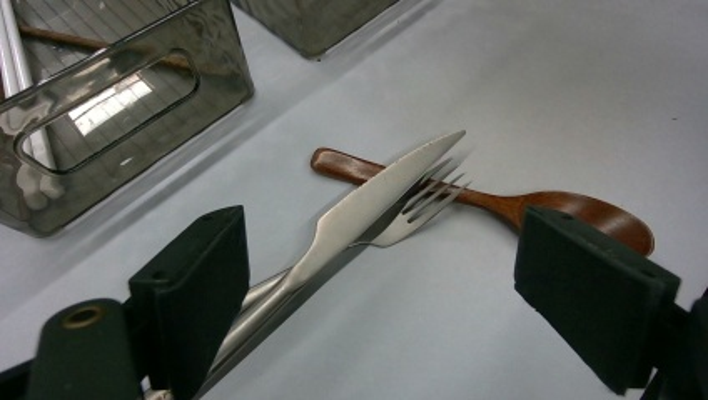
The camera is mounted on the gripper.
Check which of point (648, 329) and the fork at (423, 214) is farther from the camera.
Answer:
the fork at (423, 214)
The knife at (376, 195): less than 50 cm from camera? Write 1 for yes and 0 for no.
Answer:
1
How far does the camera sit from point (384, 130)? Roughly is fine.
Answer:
23 cm
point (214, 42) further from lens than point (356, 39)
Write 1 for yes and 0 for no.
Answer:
0
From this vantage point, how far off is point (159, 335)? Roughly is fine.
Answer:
6 cm
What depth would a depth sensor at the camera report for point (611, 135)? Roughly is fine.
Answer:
23 cm
